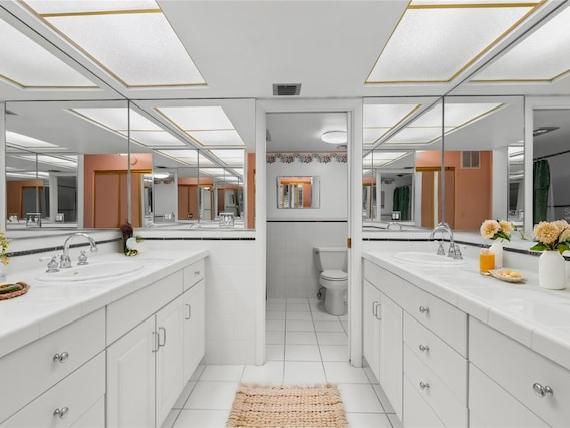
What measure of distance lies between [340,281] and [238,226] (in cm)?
157

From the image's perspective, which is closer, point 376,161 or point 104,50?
point 104,50

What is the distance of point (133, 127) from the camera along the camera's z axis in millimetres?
2307

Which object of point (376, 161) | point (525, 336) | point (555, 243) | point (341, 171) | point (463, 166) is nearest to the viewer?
point (525, 336)

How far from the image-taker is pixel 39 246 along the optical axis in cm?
151

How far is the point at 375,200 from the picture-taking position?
8.26 ft

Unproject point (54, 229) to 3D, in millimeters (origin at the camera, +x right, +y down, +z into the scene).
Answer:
(-1266, 86, 1583)

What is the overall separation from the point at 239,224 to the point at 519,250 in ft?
6.04

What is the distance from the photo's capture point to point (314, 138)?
3.54 m

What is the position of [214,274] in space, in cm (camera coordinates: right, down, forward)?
(-57, 49, 234)

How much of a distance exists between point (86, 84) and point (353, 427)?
268 centimetres

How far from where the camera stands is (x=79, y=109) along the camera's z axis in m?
1.99

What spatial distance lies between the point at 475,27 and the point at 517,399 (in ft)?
5.33

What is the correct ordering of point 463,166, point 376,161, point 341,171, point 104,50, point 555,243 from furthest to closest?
point 341,171, point 376,161, point 463,166, point 104,50, point 555,243

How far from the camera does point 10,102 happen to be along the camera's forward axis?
141 centimetres

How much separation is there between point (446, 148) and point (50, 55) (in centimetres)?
257

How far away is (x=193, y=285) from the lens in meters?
2.03

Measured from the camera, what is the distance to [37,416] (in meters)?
0.78

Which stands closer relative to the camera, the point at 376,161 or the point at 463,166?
the point at 463,166

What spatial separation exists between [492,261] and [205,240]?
1.90 m

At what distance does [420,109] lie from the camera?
234 centimetres

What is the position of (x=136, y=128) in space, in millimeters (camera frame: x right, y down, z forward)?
(-1190, -689, 2327)

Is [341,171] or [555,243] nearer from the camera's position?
[555,243]
